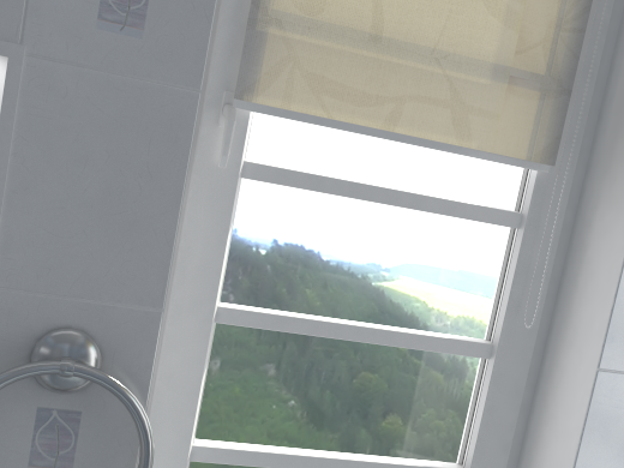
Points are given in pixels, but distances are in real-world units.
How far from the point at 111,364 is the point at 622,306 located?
868 mm

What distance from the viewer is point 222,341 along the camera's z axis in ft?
6.18

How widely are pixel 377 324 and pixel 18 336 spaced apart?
25.3 inches

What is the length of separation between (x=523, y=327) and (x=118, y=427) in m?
0.78

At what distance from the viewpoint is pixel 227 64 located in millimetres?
1794

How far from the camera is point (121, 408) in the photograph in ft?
5.42

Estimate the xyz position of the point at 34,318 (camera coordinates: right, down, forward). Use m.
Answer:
(-0.40, 0.13, 1.60)

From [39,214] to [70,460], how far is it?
14.9 inches

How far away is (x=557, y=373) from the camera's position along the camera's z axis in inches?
77.3

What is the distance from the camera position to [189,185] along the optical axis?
1822 mm

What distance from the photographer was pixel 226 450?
1909 mm

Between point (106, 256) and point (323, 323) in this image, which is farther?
point (323, 323)

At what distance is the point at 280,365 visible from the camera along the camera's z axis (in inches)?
75.3

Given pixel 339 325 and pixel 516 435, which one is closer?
pixel 339 325

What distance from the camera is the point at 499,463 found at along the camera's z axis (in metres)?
2.03

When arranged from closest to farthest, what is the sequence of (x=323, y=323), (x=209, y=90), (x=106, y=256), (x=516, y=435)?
(x=106, y=256) → (x=209, y=90) → (x=323, y=323) → (x=516, y=435)

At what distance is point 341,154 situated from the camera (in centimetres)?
188

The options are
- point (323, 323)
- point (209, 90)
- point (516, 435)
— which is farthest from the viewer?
point (516, 435)

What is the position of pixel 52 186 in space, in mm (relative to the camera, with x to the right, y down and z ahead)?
(-368, -66, 1579)

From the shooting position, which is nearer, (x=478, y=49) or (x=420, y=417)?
(x=478, y=49)

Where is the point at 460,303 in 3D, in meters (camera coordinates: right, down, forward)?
(0.28, 0.13, 1.97)

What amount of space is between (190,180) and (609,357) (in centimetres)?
79

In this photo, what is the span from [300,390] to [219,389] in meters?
0.15
